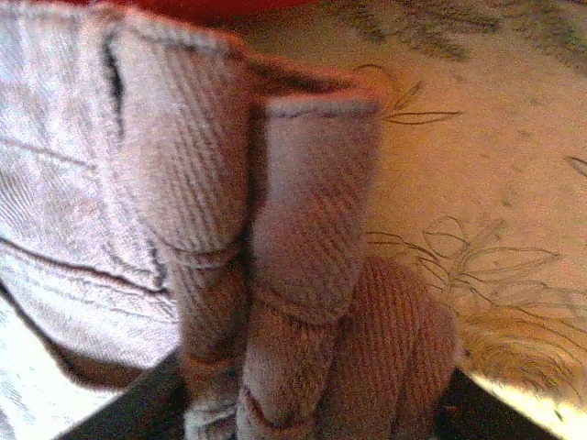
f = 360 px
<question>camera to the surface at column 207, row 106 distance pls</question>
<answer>Around 2.4 in</answer>
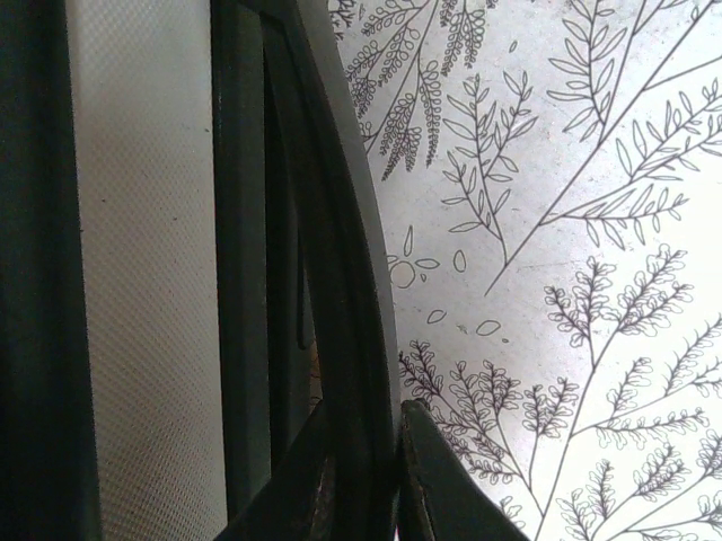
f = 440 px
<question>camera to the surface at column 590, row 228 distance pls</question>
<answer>Around 4.5 in</answer>
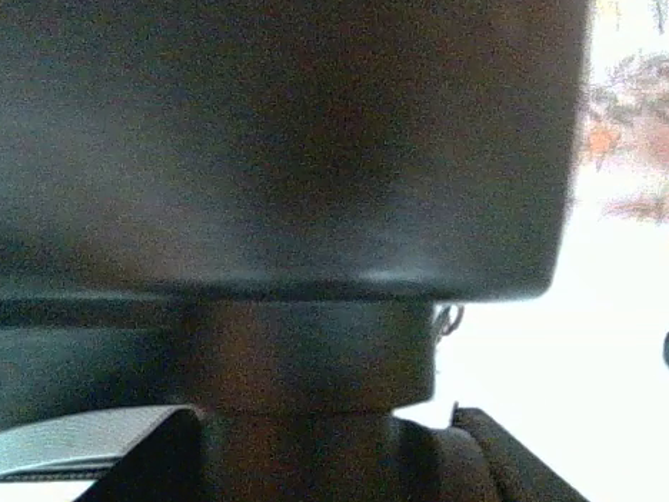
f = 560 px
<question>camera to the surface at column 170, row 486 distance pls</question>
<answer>Around 2.8 in</answer>
